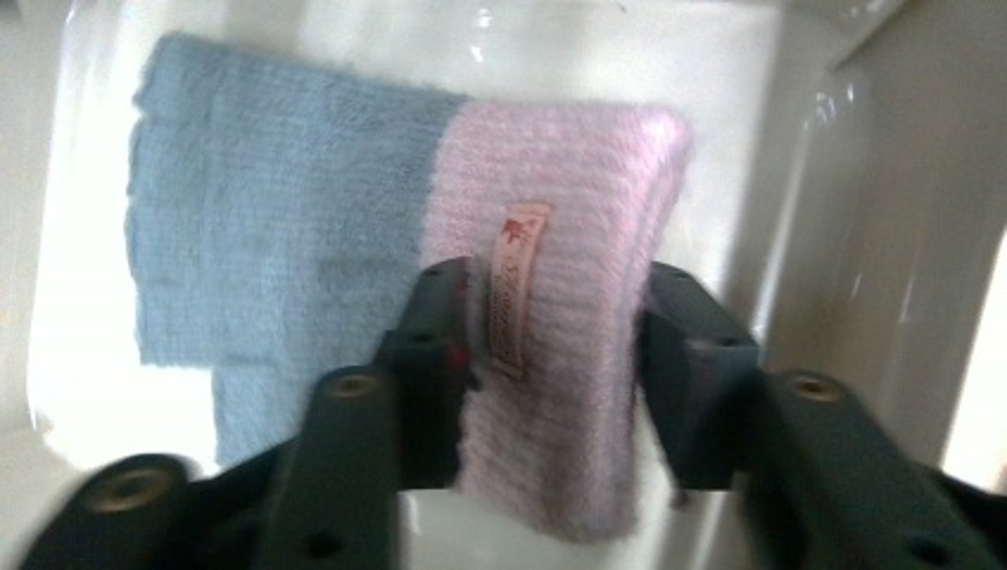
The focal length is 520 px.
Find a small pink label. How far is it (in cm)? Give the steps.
Location: (518, 236)
Endpoints: (499, 367), (526, 203)
Size in pixels = sqrt((526 - 499)**2 + (367 - 203)**2) = 166 px
Actual size ~ 3.6 cm
Depth = focal length * actual size / size in pixels = 520 * 3.6 / 166 = 11.3 cm
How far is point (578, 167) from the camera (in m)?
0.107
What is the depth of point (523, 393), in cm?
11.5
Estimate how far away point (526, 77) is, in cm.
14.1
